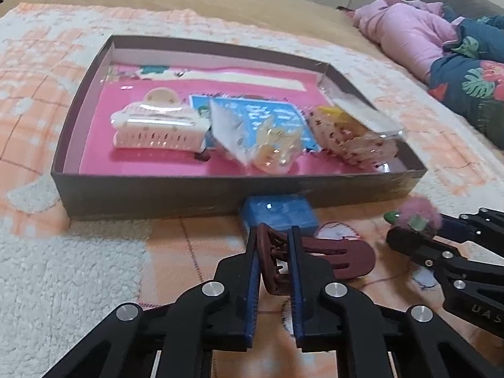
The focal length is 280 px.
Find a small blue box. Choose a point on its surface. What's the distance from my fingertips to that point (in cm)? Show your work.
Where the fingertips would meet: pixel (272, 241), depth: about 13.1 cm
Small blue box: pixel (282, 212), depth: about 16.4 cm
Forward = object depth - fingertip depth = 16.4 - 13.1 = 3.3 cm
Right of the fingertips: about 0.6 cm
Down from the fingertips: about -0.9 cm
Straight-line distance = sqrt(forward^2 + right^2 + down^2) = sqrt(3.3^2 + 0.6^2 + (-0.9)^2) = 3.5 cm
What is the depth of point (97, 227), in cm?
13.7
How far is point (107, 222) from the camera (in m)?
0.142
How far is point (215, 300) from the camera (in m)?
0.072
